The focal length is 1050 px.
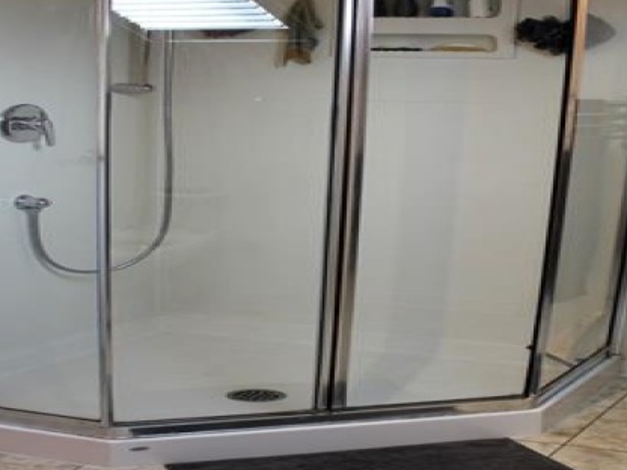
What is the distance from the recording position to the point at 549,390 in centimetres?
362

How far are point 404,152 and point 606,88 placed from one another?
0.74 meters

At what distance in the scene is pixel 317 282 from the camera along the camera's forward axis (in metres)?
3.34

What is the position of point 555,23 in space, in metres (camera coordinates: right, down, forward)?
(0.78, -0.68, 3.41)

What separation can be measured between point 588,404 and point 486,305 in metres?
0.52

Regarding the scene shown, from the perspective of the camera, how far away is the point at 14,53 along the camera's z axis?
3.31m

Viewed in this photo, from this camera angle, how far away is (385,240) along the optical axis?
3540mm

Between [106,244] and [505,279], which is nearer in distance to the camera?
[106,244]

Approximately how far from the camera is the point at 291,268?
3489 mm

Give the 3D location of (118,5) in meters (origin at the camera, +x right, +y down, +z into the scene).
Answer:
(-0.56, -0.66, 2.96)

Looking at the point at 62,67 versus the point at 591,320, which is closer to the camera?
the point at 62,67

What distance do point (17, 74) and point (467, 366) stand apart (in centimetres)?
177

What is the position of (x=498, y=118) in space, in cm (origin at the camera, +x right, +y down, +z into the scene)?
(62, -40, 358)

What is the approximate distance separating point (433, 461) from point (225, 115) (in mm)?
1272

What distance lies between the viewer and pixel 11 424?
3162 mm

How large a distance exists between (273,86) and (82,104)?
2.08 ft

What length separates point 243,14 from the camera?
3313 millimetres

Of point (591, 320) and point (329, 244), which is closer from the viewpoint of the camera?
point (329, 244)

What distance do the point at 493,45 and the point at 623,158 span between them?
0.73 meters

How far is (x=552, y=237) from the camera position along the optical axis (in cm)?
346

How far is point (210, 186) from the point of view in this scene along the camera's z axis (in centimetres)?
347
